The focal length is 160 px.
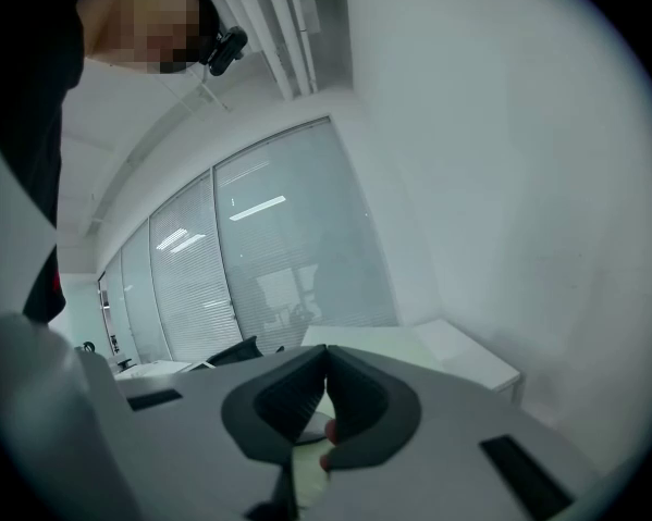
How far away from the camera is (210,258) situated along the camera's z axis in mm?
1095

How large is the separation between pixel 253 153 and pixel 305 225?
2.518 ft

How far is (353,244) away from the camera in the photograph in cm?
95.2

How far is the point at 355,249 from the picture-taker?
94.9cm

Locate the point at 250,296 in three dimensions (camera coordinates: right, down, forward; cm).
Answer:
(-50.4, 24.0, 103.5)

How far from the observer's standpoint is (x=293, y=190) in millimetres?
1025

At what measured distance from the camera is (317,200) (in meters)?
1.00

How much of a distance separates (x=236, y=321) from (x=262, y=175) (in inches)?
41.44

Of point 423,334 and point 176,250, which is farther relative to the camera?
point 176,250

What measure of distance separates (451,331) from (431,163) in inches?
29.94

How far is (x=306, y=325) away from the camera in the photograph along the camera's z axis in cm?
97.0

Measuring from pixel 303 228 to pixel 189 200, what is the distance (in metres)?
1.13

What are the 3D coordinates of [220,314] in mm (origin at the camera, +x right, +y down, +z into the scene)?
(-780, 399, 1061)

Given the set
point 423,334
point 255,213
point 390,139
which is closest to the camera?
point 423,334

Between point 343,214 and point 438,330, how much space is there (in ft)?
2.70

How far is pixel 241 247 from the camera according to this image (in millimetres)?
1062

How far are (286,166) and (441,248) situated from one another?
108.2 centimetres

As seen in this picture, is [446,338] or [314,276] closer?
[446,338]

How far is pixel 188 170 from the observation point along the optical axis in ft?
3.91

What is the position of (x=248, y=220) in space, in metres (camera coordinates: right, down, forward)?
(-0.534, -0.279, 1.064)

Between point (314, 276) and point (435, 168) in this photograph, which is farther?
point (314, 276)

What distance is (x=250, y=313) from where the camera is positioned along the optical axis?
3.377ft

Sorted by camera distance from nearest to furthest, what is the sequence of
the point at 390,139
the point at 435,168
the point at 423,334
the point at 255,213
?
the point at 435,168 < the point at 423,334 < the point at 390,139 < the point at 255,213
